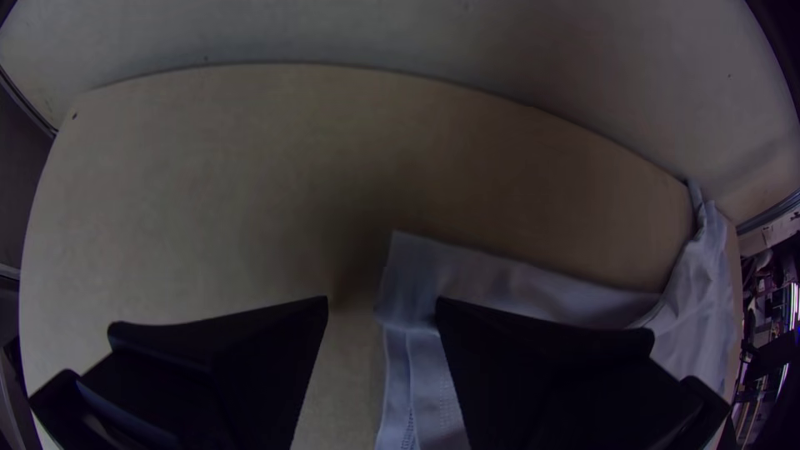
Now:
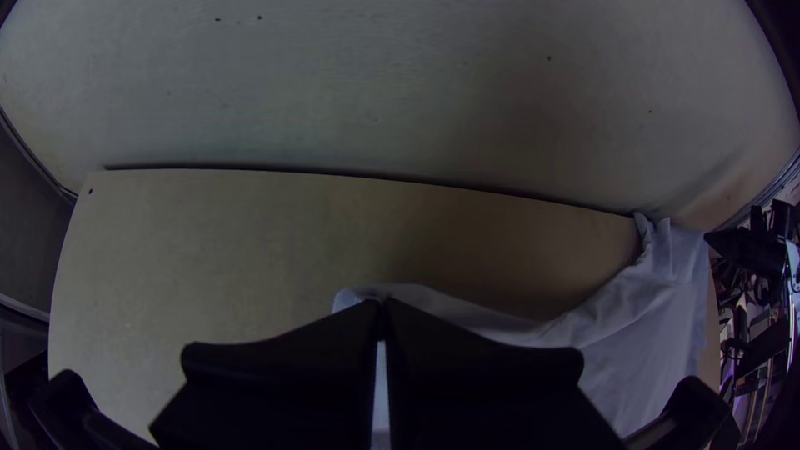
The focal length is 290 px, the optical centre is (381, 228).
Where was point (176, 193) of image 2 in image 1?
[178, 99]
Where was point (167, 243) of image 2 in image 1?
[158, 162]
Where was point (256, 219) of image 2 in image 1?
[289, 123]
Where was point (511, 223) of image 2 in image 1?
[601, 168]
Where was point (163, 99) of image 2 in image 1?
out of view
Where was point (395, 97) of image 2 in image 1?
out of view
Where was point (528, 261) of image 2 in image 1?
[620, 215]
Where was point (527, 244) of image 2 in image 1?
[617, 195]
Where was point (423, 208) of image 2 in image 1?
[515, 131]
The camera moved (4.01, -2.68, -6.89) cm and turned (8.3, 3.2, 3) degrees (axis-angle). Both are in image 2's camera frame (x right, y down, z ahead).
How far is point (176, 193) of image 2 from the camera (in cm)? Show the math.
Same point in image 1: (178, 99)
Lens distortion: too large to triangulate
Estimated depth ~ 21.5 cm
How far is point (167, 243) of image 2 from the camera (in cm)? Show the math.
Same point in image 1: (158, 162)
Lens distortion: too large to triangulate
Estimated depth ~ 19.5 cm
